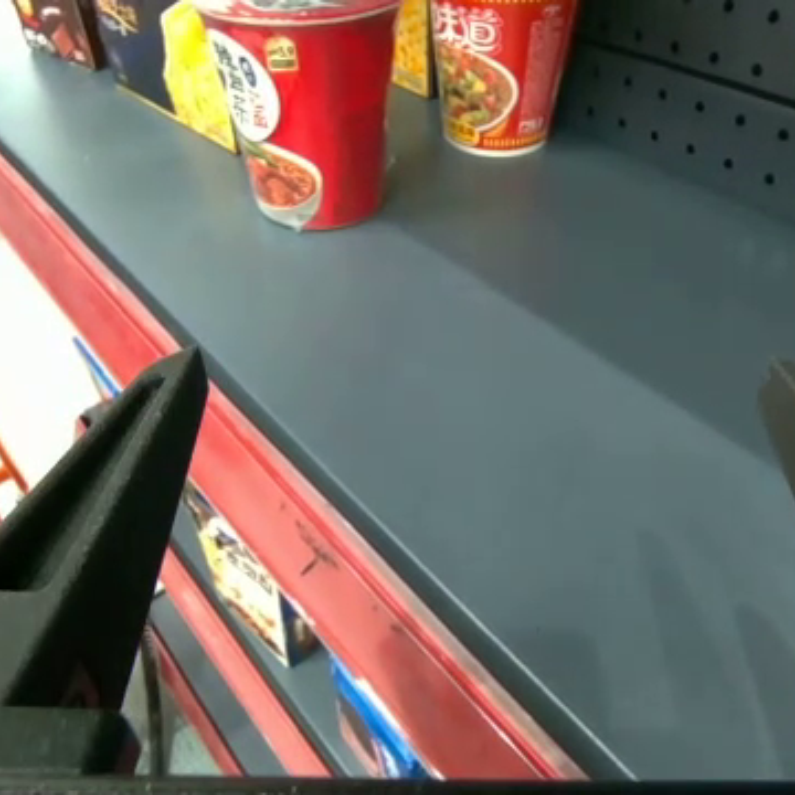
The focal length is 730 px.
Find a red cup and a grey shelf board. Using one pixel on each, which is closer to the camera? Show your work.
Red cup: at (500, 36), depth: about 39.2 cm
Grey shelf board: at (491, 354), depth: about 28.1 cm
Compare the depths: 28.1 < 39.2
Closer to the camera: grey shelf board
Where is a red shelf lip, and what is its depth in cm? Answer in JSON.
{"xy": [480, 740], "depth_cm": 20.5}
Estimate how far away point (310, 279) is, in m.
0.319
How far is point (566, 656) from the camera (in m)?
0.202
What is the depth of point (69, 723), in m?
0.062
